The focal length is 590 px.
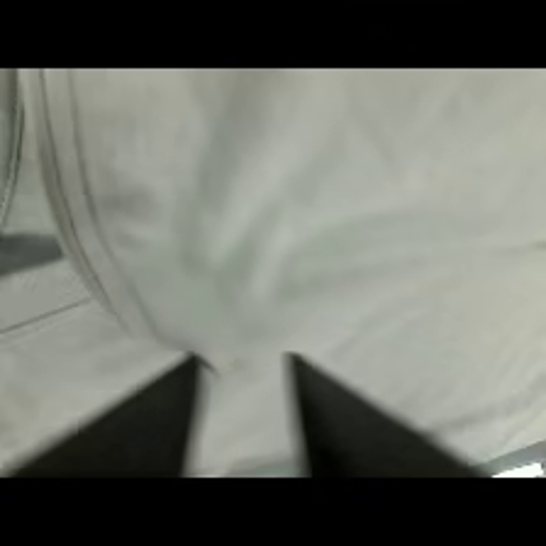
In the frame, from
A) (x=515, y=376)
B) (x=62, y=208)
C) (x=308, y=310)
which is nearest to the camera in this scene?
(x=62, y=208)

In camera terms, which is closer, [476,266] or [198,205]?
[198,205]

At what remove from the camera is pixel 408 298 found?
29.1cm

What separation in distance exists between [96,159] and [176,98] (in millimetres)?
31

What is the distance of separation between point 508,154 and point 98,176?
0.18 meters

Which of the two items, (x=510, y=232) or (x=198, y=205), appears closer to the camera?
(x=198, y=205)

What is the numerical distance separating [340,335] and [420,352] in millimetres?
64

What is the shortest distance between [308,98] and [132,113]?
61mm

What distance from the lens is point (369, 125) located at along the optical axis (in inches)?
8.64

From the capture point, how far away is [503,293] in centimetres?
32.4

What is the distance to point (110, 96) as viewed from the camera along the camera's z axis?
17.4 centimetres

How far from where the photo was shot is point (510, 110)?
0.806ft

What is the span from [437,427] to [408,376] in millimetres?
70

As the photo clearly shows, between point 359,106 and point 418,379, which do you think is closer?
point 359,106

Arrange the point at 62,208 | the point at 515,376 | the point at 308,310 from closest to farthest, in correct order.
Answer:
the point at 62,208, the point at 308,310, the point at 515,376

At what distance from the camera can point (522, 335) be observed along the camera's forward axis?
0.36 m

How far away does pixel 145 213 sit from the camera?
20.1cm

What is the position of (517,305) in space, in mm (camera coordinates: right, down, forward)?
(152, 14, 337)

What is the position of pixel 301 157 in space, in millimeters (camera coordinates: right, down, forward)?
(17, -46, 215)

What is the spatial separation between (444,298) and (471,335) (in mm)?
45

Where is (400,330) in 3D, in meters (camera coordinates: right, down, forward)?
(0.076, 0.025, 0.303)

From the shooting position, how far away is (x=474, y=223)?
278 millimetres

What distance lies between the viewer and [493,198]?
0.27m
